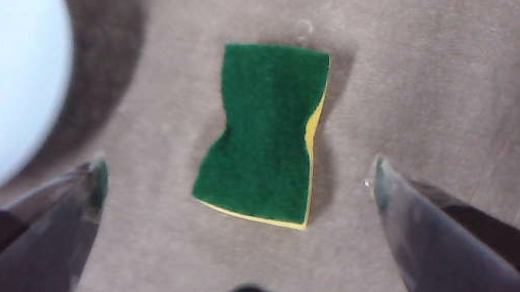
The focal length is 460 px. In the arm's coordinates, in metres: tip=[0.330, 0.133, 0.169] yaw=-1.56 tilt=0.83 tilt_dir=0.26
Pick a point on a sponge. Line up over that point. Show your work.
Sponge: at (257, 168)
Where the gripper would land: (299, 225)
Offset right in the image ≈ -0.021 m
Offset up in the image ≈ 0.029 m
Image right, in the arm's axes = (cos(yaw), sin(yaw)) = (cos(-1.56), sin(-1.56)) = (0.011, -1.000)
Image up, in the arm's axes = (-sin(yaw), cos(yaw)) = (1.000, 0.011)
Move = offset right * image right + offset up * image up = -0.021 * (0.011, -1.000) + 0.029 * (1.000, 0.011) = (0.029, 0.021) m
Goal = tip + move = (0.330, 0.133) + (0.029, 0.021) = (0.359, 0.154) m
Length of the move = sqrt(0.029^2 + 0.021^2) = 0.036 m
Lined up already (within 0.02 m)? 0.036 >= 0.02, so no
